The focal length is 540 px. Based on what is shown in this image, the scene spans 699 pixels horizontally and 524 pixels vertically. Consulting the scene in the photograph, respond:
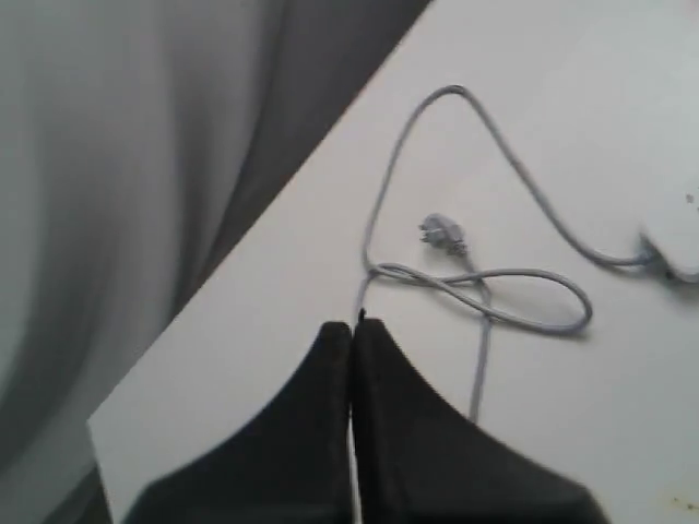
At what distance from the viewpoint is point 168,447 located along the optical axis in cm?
71.9

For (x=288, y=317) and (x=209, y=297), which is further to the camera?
(x=209, y=297)

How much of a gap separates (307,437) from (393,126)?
649 mm

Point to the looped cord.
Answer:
(524, 180)

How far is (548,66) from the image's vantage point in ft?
1.96

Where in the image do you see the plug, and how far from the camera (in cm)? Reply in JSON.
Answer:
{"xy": [442, 231], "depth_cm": 56.3}

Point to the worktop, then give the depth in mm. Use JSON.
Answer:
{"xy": [274, 307], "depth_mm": 698}

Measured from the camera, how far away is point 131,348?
1.01 m

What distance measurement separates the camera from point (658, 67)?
0.53 m

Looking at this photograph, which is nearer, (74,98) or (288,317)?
(288,317)

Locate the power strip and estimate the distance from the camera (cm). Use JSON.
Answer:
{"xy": [677, 234], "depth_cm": 43.7}

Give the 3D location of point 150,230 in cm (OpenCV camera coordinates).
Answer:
(-34.9, -1.2, 95.6)

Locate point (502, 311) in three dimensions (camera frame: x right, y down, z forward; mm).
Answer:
(152, 72, 527)

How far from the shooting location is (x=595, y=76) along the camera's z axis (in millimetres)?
560

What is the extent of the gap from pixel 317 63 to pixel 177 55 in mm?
274

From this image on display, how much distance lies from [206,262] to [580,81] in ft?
2.46

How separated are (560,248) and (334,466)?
0.50 m

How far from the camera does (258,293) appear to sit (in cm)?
72.5

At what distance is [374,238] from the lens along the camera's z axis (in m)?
0.65

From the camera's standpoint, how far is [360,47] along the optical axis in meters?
1.07

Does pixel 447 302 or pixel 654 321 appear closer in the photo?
pixel 654 321
